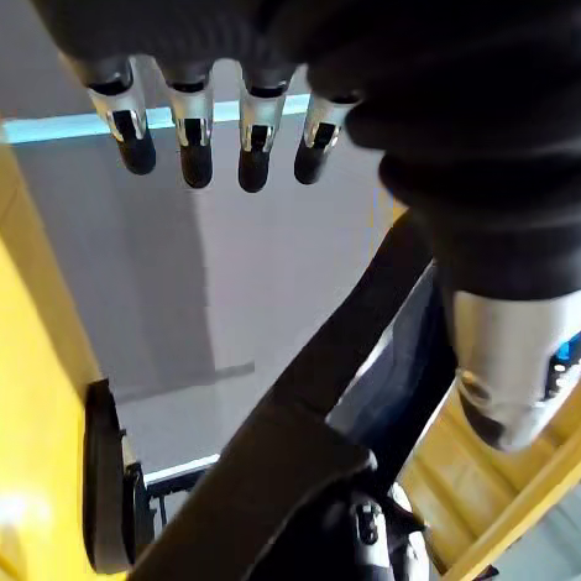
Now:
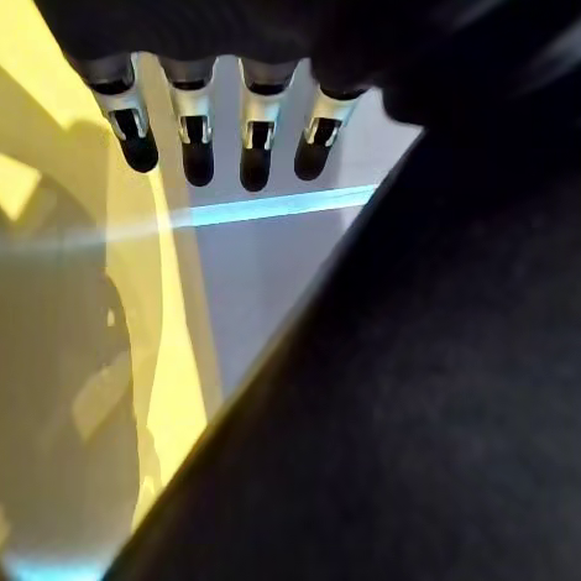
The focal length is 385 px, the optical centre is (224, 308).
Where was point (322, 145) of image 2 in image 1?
on the gripper
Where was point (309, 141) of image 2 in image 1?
on the gripper
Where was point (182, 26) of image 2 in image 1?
on the gripper
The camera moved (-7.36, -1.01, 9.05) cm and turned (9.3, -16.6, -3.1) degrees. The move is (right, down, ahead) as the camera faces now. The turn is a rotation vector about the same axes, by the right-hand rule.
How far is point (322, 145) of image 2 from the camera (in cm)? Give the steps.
In image 1: it moves with the camera, so can't triangulate
Depth by eye ≈ 15.4 cm
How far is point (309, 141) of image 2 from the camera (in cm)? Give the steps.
In image 1: it moves with the camera, so can't triangulate
Depth by eye ≈ 15.4 cm
